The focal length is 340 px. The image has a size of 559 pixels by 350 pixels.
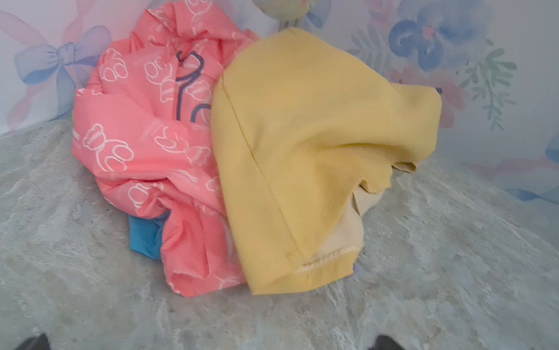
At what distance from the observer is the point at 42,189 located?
352 millimetres

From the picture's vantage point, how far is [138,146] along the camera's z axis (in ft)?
1.149

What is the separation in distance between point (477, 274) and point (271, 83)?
325 mm

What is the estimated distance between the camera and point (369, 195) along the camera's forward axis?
42.2 cm

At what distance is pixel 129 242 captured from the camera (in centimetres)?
34.2

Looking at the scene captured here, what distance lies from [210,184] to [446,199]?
14.66 inches

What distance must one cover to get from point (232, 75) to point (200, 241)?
187 millimetres

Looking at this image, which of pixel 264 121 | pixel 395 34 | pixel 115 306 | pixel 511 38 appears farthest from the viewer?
pixel 395 34

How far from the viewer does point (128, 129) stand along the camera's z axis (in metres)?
0.355

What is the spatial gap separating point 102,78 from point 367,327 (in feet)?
1.360

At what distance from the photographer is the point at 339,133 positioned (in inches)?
15.55

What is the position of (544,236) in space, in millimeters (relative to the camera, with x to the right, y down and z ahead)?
(350, 76, 554)

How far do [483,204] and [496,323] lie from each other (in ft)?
0.621

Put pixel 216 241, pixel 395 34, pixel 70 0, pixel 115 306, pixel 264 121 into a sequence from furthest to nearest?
pixel 395 34 → pixel 70 0 → pixel 264 121 → pixel 216 241 → pixel 115 306

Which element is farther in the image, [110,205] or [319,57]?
[319,57]

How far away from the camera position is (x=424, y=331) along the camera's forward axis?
1.271 feet

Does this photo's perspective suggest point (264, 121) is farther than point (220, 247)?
Yes

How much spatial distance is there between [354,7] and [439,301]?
0.528 m

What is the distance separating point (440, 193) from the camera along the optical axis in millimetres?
559

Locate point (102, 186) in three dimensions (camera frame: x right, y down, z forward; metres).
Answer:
(-0.199, 0.013, 0.346)

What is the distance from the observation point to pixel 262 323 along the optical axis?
0.334 meters

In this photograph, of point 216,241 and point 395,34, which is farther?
point 395,34

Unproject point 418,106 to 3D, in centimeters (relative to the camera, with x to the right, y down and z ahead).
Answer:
(18.9, -9.3, 52.9)
